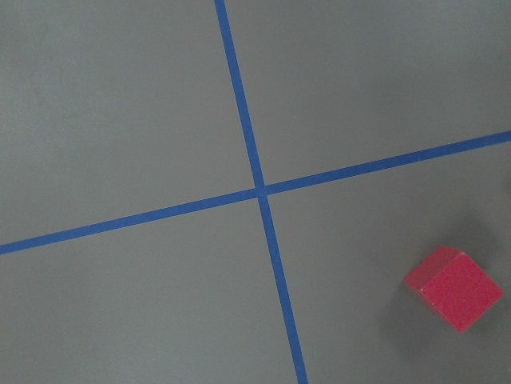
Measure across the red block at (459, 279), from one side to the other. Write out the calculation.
Physical span ≈ 5.2 cm
Edges: (431, 308), (475, 264)
Span in pixels = sqrt((475 - 431)^2 + (308 - 264)^2) = 62 px
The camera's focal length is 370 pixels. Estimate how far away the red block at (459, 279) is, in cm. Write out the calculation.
Depth = focal length * physical span / span in pixels = 370 * 5.2 / 62 = 31.0 cm
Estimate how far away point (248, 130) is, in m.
0.376
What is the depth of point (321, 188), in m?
0.369
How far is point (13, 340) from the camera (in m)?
0.390
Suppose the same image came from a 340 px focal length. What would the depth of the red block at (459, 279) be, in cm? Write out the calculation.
Depth = focal length * physical span / span in pixels = 340 * 5.2 / 62 = 28.5 cm
